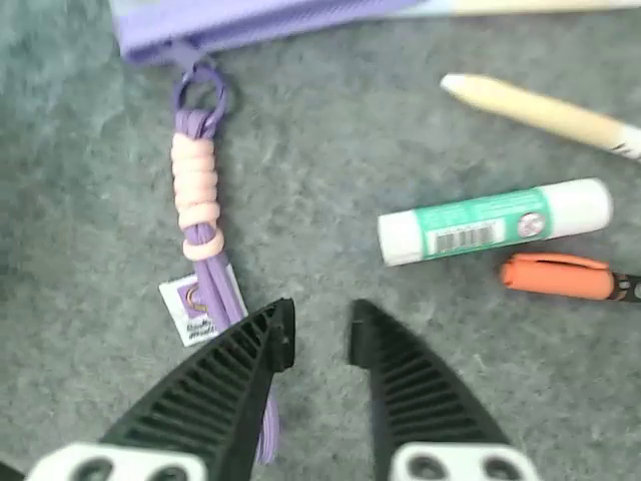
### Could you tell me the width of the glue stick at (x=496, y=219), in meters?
Approx. 0.019 m

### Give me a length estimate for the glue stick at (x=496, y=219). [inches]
Approx. 3.4 in

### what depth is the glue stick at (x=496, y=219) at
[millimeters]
Approx. 167 mm

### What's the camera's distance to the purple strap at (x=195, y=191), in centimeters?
Approx. 17.3 cm

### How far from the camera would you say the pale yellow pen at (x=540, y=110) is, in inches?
Approx. 6.8 in

